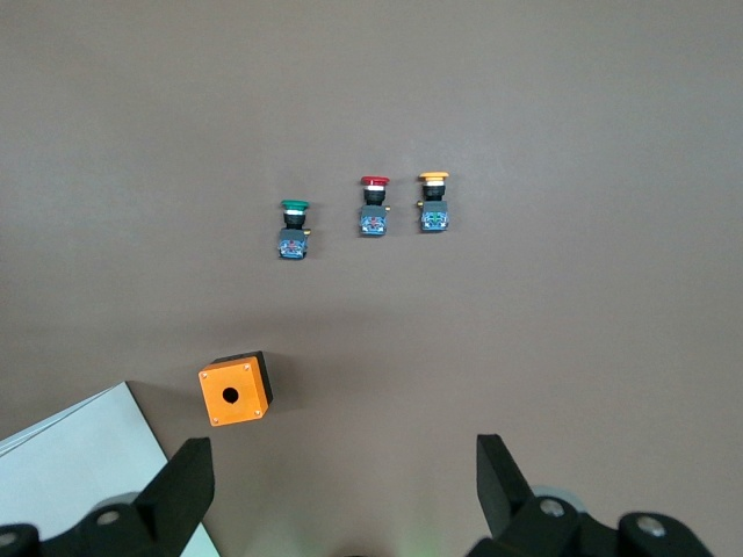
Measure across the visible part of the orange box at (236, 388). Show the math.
True size ≈ 8.8 cm
Edges: (204, 397), (269, 381)
Apparent size = √((269 − 204)² + (397 − 381)²) = 67 px
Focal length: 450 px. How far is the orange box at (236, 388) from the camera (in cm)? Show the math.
Distance = focal length × true size / apparent size = 450 × 8.8 / 67 = 59.1 cm
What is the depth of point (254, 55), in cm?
60.5
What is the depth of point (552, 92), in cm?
60.6
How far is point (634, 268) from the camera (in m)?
0.636
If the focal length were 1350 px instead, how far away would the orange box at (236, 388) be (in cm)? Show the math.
Distance = focal length × true size / apparent size = 1350 × 8.8 / 67 = 177.3 cm
